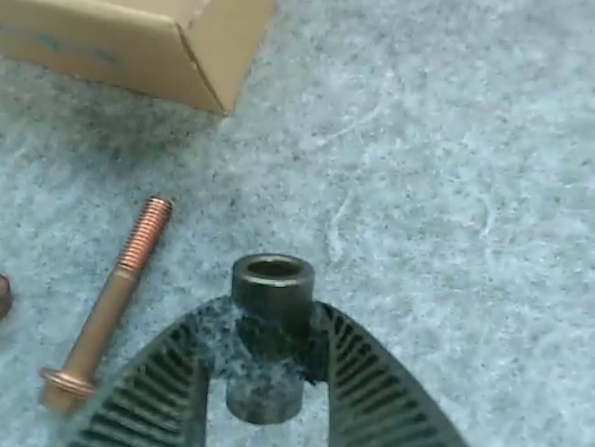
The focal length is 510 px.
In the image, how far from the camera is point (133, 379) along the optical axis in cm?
9.4

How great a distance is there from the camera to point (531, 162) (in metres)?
0.17

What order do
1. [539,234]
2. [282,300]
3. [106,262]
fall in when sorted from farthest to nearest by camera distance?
1. [106,262]
2. [539,234]
3. [282,300]

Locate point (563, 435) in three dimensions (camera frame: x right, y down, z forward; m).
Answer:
(0.075, 0.060, 0.146)

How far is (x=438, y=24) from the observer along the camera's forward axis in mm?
185

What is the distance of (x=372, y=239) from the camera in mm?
168

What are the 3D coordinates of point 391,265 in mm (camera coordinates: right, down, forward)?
(30, 14, 165)

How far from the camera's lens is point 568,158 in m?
0.17

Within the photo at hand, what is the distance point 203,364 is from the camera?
0.342 feet

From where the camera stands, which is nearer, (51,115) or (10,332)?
(10,332)

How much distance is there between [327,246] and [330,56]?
7.2 centimetres

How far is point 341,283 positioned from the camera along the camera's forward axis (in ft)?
0.54

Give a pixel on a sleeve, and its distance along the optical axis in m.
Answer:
(267, 370), 0.107 m

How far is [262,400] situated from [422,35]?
0.459ft

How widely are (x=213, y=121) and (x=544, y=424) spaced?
0.477 feet

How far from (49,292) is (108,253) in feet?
0.08

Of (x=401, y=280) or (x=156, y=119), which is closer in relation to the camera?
(x=401, y=280)

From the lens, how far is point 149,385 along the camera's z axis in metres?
0.09
